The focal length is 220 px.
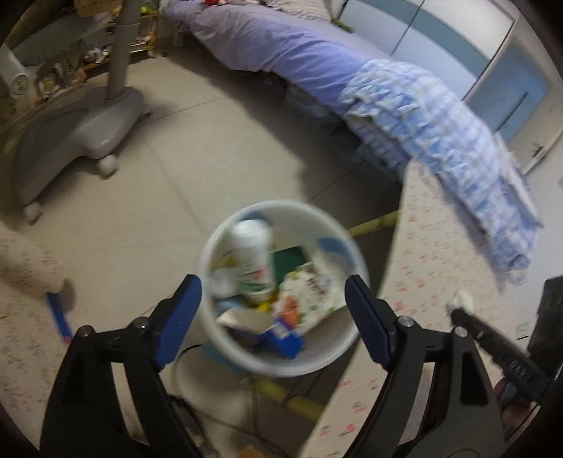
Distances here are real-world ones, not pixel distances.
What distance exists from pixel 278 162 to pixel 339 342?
0.610 m

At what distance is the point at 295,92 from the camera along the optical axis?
78.9cm

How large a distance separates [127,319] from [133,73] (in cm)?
120.5

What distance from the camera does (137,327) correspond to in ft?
0.215

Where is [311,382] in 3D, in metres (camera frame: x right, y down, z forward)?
(0.095, 0.389, 0.412)

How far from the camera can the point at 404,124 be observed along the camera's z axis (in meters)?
0.387

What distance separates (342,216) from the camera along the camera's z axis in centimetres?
68.1

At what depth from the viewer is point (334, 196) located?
0.710 meters

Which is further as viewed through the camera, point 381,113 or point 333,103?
point 333,103

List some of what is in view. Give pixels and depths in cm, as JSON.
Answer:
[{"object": "white trash bin", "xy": [316, 346], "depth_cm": 20.5}, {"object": "white bottle", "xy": [253, 257], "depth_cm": 22.8}]

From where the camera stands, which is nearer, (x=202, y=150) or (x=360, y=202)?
(x=202, y=150)

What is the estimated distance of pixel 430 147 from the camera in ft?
1.226

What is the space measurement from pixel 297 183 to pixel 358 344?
556 millimetres

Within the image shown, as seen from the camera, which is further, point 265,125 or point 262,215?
point 265,125

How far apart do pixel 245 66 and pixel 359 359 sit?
0.976m

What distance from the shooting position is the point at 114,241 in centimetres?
43.5

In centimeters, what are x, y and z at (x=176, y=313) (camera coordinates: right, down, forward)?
(-4.0, 3.8, 7.8)

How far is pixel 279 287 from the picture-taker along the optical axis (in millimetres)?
252
